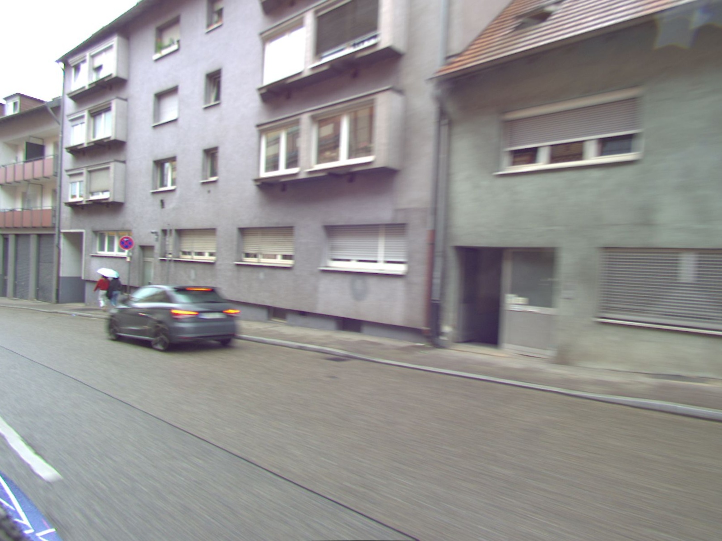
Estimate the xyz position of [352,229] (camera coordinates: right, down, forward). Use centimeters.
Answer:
(-22, -107, 1207)

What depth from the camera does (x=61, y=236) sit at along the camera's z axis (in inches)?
978

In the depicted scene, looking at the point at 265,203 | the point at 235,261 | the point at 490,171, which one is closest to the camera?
the point at 490,171

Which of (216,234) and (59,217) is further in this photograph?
(59,217)

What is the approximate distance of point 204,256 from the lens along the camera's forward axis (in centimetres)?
1690

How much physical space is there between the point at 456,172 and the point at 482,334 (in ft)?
13.5

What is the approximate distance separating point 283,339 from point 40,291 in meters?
22.9

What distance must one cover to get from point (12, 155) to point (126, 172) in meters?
15.9

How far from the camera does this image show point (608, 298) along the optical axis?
25.2 ft

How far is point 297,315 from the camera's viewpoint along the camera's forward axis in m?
13.3

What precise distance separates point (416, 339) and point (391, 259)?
2.02 m

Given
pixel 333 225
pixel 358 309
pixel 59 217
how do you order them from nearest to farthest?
1. pixel 358 309
2. pixel 333 225
3. pixel 59 217

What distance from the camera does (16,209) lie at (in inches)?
1183

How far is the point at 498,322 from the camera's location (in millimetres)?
12168

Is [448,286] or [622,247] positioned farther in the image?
[448,286]

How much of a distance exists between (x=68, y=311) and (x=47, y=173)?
32.7 feet

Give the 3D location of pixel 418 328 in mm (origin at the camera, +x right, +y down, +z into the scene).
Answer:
(1334, 1301, 10311)

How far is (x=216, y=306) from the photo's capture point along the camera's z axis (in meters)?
8.77

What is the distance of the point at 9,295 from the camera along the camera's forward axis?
94.6 feet

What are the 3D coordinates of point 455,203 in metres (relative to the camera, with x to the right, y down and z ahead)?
(2.03, -1.39, 9.59)

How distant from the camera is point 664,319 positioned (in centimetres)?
704

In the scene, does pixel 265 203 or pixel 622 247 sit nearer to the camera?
pixel 622 247

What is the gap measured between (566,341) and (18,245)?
107 ft
